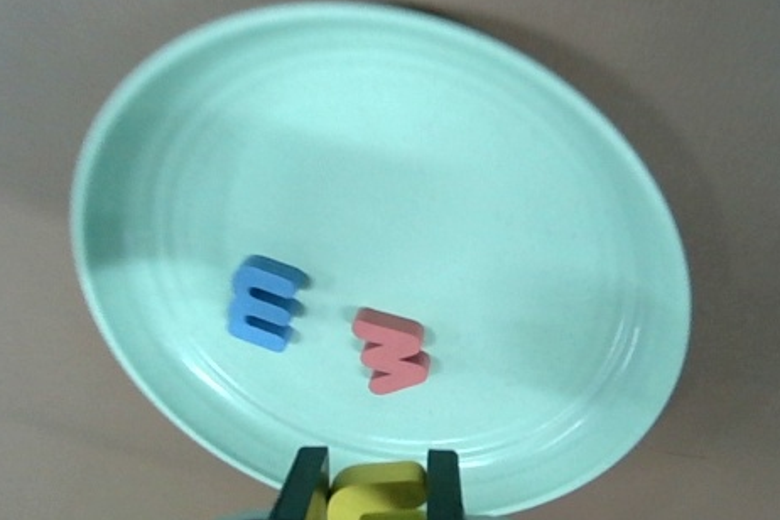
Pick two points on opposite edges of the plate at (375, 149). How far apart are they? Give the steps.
True size ≈ 18.9 cm
Opposite edges: (71, 209), (687, 294)
Size in pixels = √((687 − 71)² + (294 − 209)²) = 622 px
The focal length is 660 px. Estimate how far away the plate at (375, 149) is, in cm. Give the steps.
Depth = focal length × true size ÷ size in pixels = 660 × 18.9 ÷ 622 = 20.1 cm
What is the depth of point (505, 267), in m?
0.219
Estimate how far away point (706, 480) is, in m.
0.261
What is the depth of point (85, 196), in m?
0.205
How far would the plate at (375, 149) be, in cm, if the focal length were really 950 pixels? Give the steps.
Depth = focal length × true size ÷ size in pixels = 950 × 18.9 ÷ 622 = 28.9 cm
